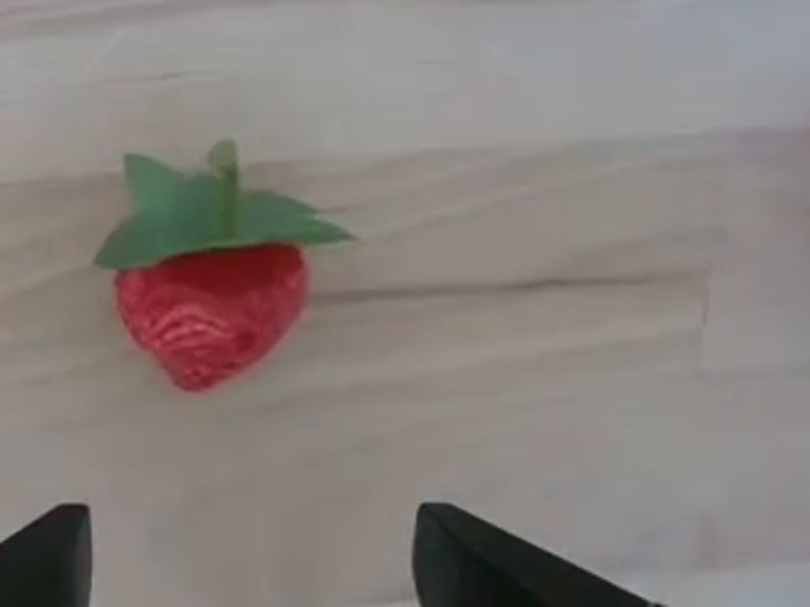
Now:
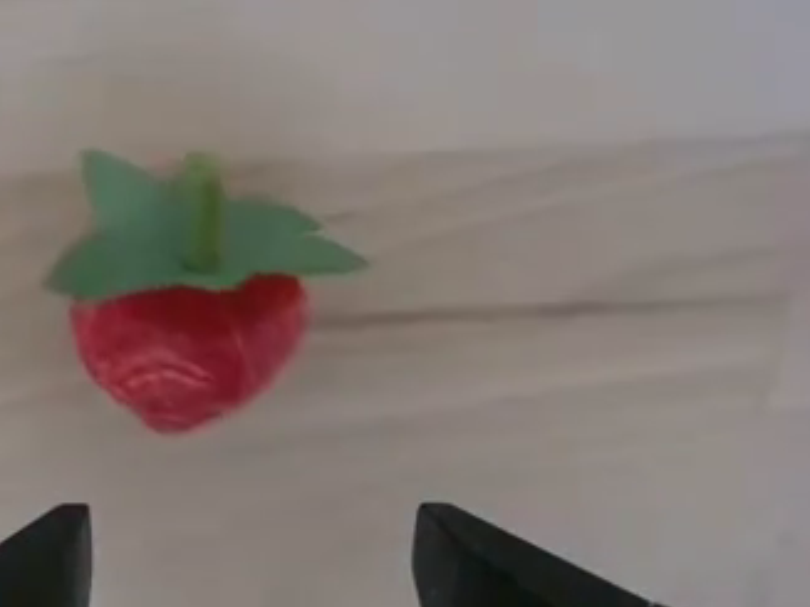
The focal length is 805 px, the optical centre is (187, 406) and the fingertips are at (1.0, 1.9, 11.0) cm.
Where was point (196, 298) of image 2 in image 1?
[220, 259]
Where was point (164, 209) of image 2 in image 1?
[192, 196]
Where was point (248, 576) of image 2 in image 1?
[260, 523]
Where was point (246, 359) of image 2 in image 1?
[261, 314]
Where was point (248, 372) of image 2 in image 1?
[263, 326]
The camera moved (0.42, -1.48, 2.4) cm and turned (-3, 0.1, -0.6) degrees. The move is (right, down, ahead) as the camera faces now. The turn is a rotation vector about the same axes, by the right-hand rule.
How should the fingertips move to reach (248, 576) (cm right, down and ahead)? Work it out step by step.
Match in image 1: (260, 523)
Lens distortion: small
Without the rotation = (260, 523) rotated by (3, -0.1, 0.6) degrees = (257, 481)
Parallax in y = 481 - 576 = -95 px
Pixels from centre = 481 - 406 = 75 px
Depth = (focal length · move down - pixels from centre · move ahead) / parallax = (805 · (-1.48) - 75 · 2.4) / (-95) = (-1191.4 - 180) / (-95) = -1371.4 / (-95) = 14.4 cm
Right of the camera = (x - centre x) · depth / focal length = (248 - 187) · 14.4 / 805 = 1.1 cm
Down from the camera = (y - centre y) · depth / focal length = (576 - 406) · 14.4 / 805 = 3.0 cm
Offset = (right, down, depth) - fingertips = (1.1, 3.0, 14.4) - (1.0, 1.9, 11.0) = (0.1, 1.1, 3.4) cm
Between the fingers? no
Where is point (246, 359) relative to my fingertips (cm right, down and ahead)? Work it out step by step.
Match in image 1: (261, 314)
Lens distortion: small
Without the rotation = (261, 314) rotated by (3, -0.1, 0.6) degrees = (261, 272)
Parallax in y = 272 - 359 = -87 px
Pixels from centre = 272 - 406 = -134 px
Depth = (focal length · move down - pixels from centre · move ahead) / parallax = (805 · (-1.48) - (-134) · 2.4) / (-87) = (-1191.4 - (-321.6)) / (-87) = -869.8 / (-87) = 10.0 cm
Right of the camera = (x - centre x) · depth / focal length = (246 - 187) · 10.0 / 805 = 0.7 cm
Down from the camera = (y - centre y) · depth / focal length = (359 - 406) · 10.0 / 805 = -0.6 cm
Offset = (right, down, depth) - fingertips = (0.7, -0.6, 10.0) - (1.0, 1.9, 11.0) = (-0.3, -2.5, -1.0) cm
Between the fingers? no
